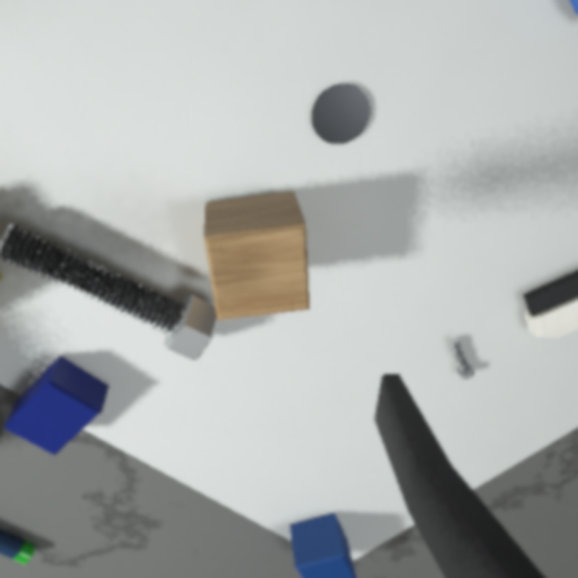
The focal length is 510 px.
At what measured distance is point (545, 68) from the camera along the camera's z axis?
7.77 inches

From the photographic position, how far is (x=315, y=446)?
0.932 feet

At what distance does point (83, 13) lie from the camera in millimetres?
166

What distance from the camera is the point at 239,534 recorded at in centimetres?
31.8

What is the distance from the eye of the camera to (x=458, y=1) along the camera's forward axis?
0.182 meters

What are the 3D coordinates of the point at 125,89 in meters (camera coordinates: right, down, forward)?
(-0.059, -0.071, 0.180)

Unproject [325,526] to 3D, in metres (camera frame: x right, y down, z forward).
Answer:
(0.020, 0.144, 0.308)

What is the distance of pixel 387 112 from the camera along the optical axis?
0.647ft

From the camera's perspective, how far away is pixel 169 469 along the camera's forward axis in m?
0.281

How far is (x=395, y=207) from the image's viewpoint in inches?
8.55

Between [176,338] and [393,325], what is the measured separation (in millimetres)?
103
